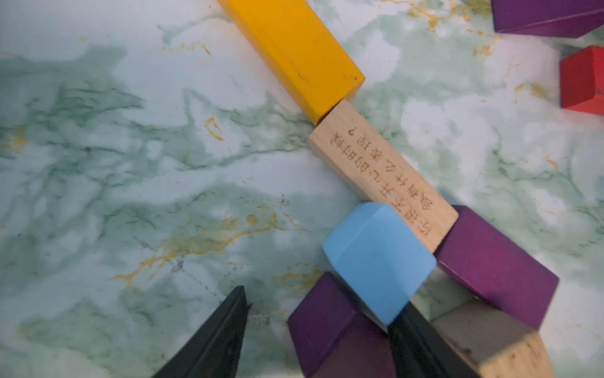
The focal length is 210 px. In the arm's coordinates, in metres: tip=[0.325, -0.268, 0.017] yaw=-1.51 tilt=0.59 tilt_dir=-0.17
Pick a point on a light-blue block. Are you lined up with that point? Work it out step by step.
Light-blue block: pixel (376, 259)
Going straight down, the gripper lands at: (312, 296)
Error right in the picture ≈ 0.022 m
Error up in the picture ≈ 0.019 m
Picture right, in the arm's axes = (cos(yaw), sin(yaw)) = (cos(-1.51), sin(-1.51)) = (0.061, -0.998)
Picture up, in the arm's axes = (-sin(yaw), cos(yaw)) = (0.998, 0.061)
Move = error right × picture right + error up × picture up = 0.022 × (0.061, -0.998) + 0.019 × (0.998, 0.061) = (0.020, -0.021) m
Target = tip + move = (0.325, -0.268) + (0.020, -0.021) = (0.345, -0.289) m
Distance to move = √(0.020² + (-0.021)²) = 0.029 m
Lined up (within 0.02 m)? 0.029 ≥ 0.02, so no
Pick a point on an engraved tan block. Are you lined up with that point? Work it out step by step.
Engraved tan block: pixel (383, 177)
Going straight down, the gripper lands at: (312, 296)
Error right in the picture ≈ 0.032 m
Error up in the picture ≈ 0.050 m
Picture right, in the arm's axes = (cos(yaw), sin(yaw)) = (cos(-1.51), sin(-1.51)) = (0.061, -0.998)
Picture up, in the arm's axes = (-sin(yaw), cos(yaw)) = (0.998, 0.061)
Move = error right × picture right + error up × picture up = 0.032 × (0.061, -0.998) + 0.050 × (0.998, 0.061) = (0.052, -0.029) m
Target = tip + move = (0.325, -0.268) + (0.052, -0.029) = (0.377, -0.297) m
Distance to move = √(0.052² + (-0.029)²) = 0.060 m
Lined up (within 0.02 m)? 0.060 ≥ 0.02, so no
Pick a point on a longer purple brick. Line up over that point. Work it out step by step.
Longer purple brick: pixel (496, 265)
Going straight down, the gripper lands at: (312, 296)
Error right in the picture ≈ 0.088 m
Error up in the picture ≈ 0.011 m
Picture right, in the arm's axes = (cos(yaw), sin(yaw)) = (cos(-1.51), sin(-1.51)) = (0.061, -0.998)
Picture up, in the arm's axes = (-sin(yaw), cos(yaw)) = (0.998, 0.061)
Move = error right × picture right + error up × picture up = 0.088 × (0.061, -0.998) + 0.011 × (0.998, 0.061) = (0.016, -0.087) m
Target = tip + move = (0.325, -0.268) + (0.016, -0.087) = (0.341, -0.355) m
Distance to move = √(0.016² + (-0.087)²) = 0.088 m
Already lined up (within 0.02 m)? 0.088 ≥ 0.02, so no
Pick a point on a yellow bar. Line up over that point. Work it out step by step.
Yellow bar: pixel (294, 49)
Going straight down, the gripper lands at: (312, 296)
Error right in the picture ≈ -0.009 m
Error up in the picture ≈ 0.104 m
Picture right, in the arm's axes = (cos(yaw), sin(yaw)) = (cos(-1.51), sin(-1.51)) = (0.061, -0.998)
Picture up, in the arm's axes = (-sin(yaw), cos(yaw)) = (0.998, 0.061)
Move = error right × picture right + error up × picture up = -0.009 × (0.061, -0.998) + 0.104 × (0.998, 0.061) = (0.103, 0.015) m
Target = tip + move = (0.325, -0.268) + (0.103, 0.015) = (0.428, -0.253) m
Distance to move = √(0.103² + 0.015²) = 0.104 m
Already lined up (within 0.02 m)? 0.104 ≥ 0.02, so no
